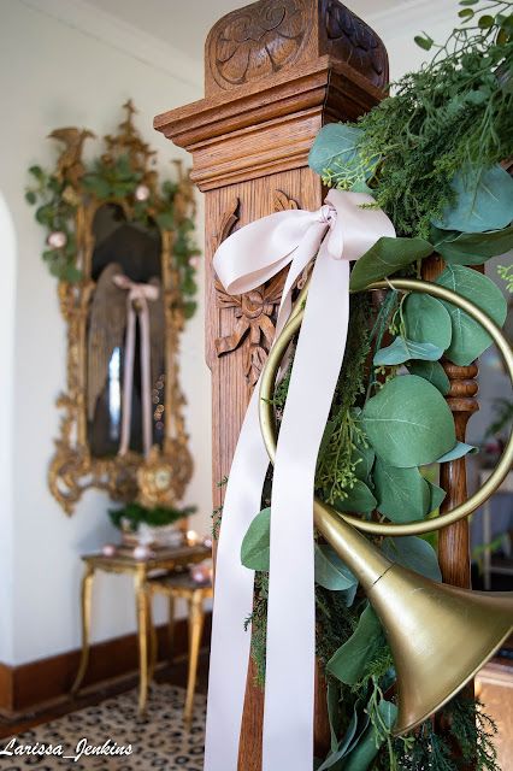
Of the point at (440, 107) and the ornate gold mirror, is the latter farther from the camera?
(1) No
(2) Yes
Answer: 2
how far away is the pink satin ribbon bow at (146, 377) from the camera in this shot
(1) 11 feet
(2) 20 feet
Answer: 1
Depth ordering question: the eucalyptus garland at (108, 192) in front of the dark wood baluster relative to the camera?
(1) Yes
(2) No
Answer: 2
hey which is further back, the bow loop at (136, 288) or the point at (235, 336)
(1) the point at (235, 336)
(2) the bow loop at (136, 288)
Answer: 2
